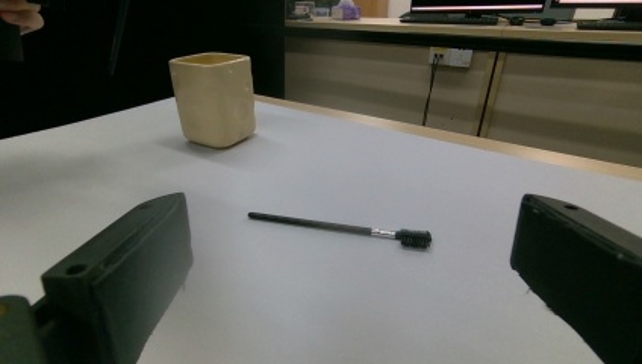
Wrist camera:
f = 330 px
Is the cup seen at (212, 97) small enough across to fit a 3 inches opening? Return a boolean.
false
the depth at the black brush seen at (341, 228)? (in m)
roughly 0.288 meters
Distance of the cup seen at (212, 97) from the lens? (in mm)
roughly 401 millimeters
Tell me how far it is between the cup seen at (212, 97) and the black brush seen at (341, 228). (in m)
roughly 0.236 meters
